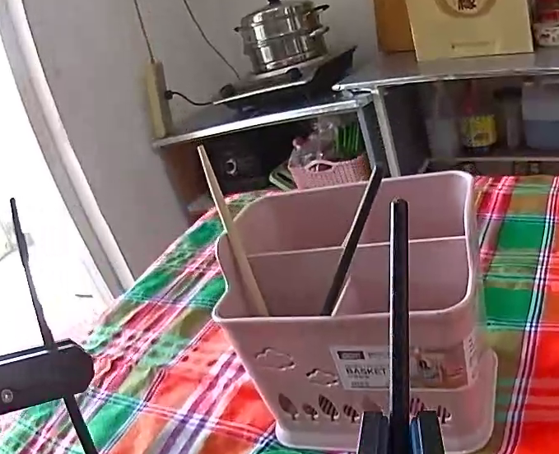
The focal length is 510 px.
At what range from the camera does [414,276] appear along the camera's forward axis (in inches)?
10.66

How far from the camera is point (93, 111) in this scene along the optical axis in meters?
1.41

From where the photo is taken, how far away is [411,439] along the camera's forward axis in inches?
3.85

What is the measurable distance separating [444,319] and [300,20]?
1.32 m

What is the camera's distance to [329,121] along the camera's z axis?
4.513 feet

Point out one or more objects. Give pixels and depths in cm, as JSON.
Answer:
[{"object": "pink divided basket", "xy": [439, 275], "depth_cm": 26.4}, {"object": "wooden chopstick", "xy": [233, 243], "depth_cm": 31.3}, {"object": "black chopstick", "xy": [352, 243], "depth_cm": 25.7}]

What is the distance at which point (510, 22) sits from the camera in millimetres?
1119

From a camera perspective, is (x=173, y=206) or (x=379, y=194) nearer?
(x=379, y=194)

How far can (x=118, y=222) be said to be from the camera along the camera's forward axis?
151.2cm

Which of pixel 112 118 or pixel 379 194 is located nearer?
pixel 379 194

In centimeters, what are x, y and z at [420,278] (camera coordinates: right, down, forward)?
(7.7, 2.8, 26.9)

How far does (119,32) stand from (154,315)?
3.963ft

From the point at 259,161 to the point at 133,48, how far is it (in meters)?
0.56

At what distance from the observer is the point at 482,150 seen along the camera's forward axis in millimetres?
1442

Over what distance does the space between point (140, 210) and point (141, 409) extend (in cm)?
122.6

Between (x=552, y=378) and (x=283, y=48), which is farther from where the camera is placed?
(x=283, y=48)

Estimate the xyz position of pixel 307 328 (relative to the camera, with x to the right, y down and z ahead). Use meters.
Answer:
(0.014, 0.052, 0.260)

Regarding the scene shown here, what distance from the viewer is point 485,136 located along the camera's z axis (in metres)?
1.41
